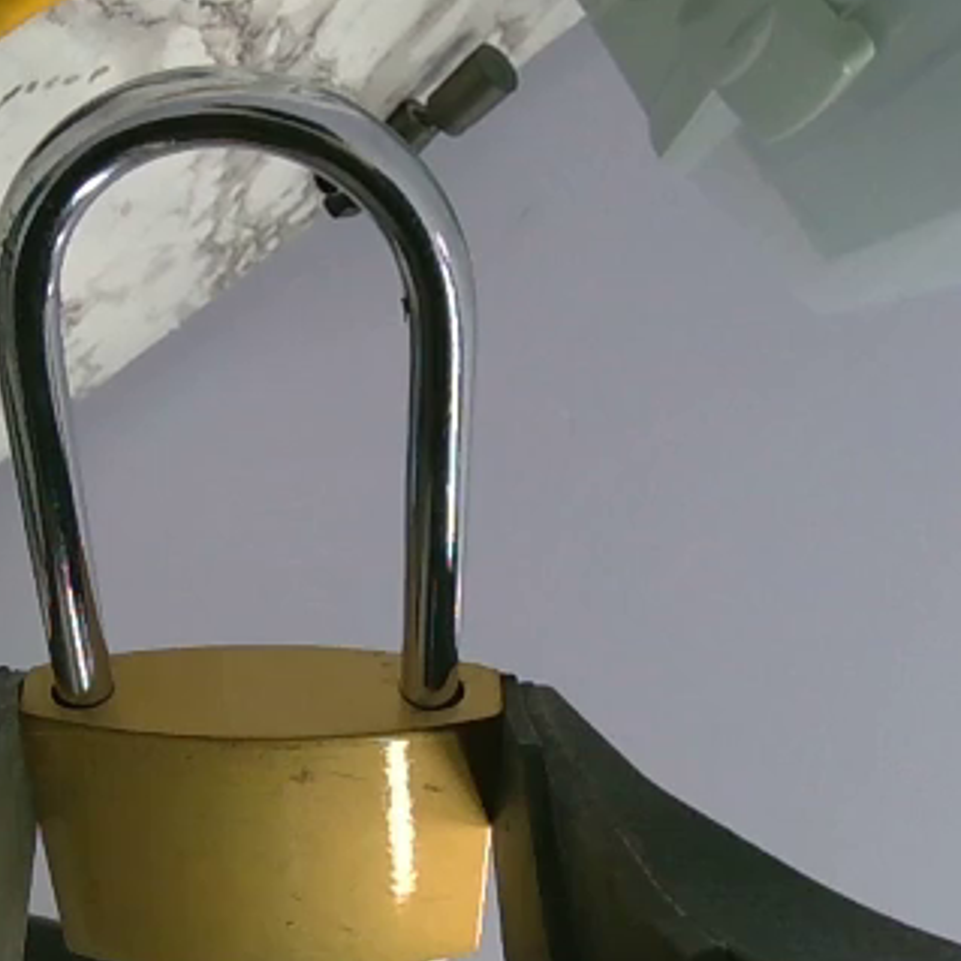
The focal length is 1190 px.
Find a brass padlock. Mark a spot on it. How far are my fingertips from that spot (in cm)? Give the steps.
Where the fingertips would meet: at (269, 707), depth ≈ 14.9 cm
Brass padlock: at (257, 811), depth ≈ 12.9 cm
Forward = object depth - fingertip depth = 12.9 - 14.9 = -2.0 cm
Right of the fingertips ≈ 0.0 cm
Down from the fingertips ≈ 0.9 cm
Distance = √(forward² + right² + down²) = √((-2.0)² + 0.0² + 0.9²) = 2.2 cm
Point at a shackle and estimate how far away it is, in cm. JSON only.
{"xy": [176, 112], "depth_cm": 10.3}
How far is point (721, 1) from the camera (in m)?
0.354
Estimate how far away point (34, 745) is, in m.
0.132
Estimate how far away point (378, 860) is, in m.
0.133
